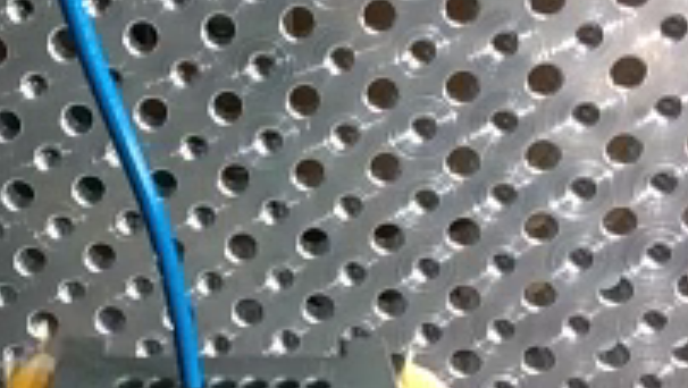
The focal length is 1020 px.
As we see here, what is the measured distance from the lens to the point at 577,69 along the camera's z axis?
10.61 inches

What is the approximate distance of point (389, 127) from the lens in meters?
0.272

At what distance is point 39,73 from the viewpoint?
26.2cm

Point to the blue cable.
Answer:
[103,86]

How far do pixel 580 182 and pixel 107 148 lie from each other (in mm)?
126

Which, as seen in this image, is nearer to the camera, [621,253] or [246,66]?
[246,66]

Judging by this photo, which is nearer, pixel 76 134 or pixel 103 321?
pixel 76 134

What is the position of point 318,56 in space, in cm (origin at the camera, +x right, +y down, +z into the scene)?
(-0.7, -3.5, 26.4)

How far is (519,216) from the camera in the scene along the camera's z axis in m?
0.282

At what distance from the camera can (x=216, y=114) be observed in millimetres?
269

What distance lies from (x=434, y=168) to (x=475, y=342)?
5.3 cm

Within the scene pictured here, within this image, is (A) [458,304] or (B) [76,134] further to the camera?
(A) [458,304]

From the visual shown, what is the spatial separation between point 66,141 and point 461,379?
0.428 ft

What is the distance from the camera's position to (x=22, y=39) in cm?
25.9

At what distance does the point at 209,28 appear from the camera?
26.6cm

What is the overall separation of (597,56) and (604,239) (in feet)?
0.164

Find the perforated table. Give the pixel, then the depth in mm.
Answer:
(587, 158), 277 mm

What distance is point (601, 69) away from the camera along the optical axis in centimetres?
26.9

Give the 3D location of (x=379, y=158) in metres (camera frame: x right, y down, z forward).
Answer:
(0.009, -0.010, 0.279)
